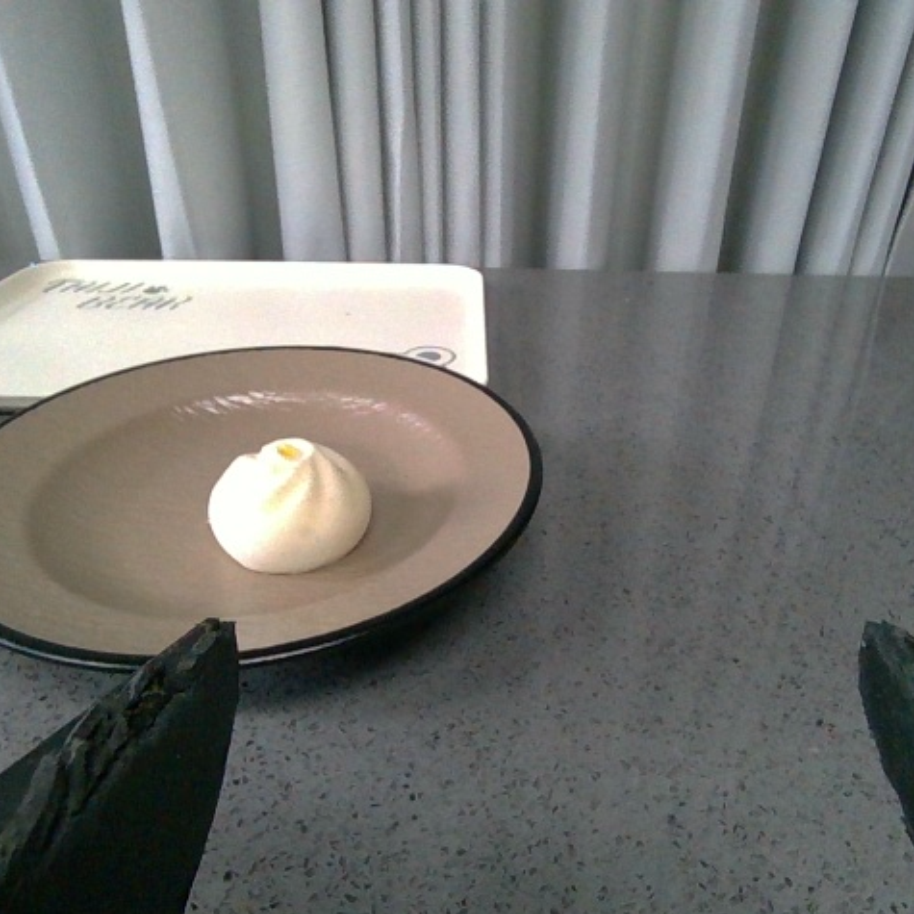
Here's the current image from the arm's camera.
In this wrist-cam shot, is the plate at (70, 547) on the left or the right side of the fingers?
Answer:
left
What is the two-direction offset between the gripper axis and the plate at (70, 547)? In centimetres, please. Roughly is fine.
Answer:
left by 16 / down by 10
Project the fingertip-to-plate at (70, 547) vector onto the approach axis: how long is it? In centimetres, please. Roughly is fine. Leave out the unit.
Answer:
15
